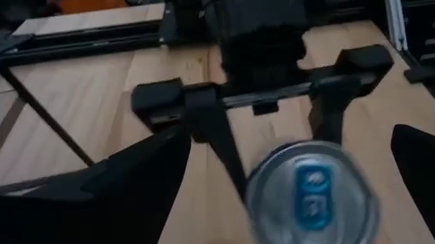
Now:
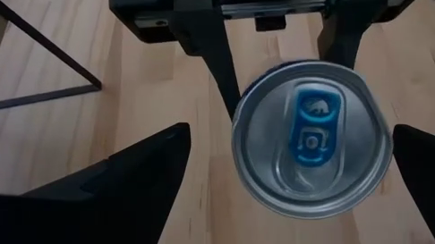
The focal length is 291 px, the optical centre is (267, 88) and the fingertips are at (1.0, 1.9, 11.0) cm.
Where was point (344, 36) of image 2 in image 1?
[331, 114]
